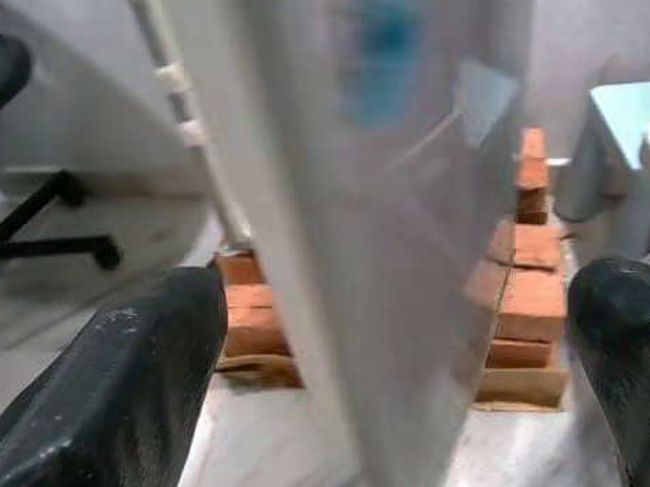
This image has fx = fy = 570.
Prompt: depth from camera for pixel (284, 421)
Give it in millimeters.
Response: Along the camera's viewing axis, pixel (284, 421) is 914 millimeters out.

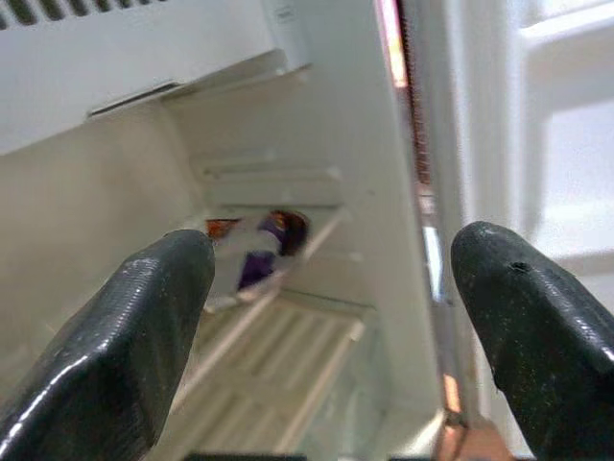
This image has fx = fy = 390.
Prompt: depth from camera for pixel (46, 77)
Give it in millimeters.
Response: Along the camera's viewing axis, pixel (46, 77) is 216 millimeters out.

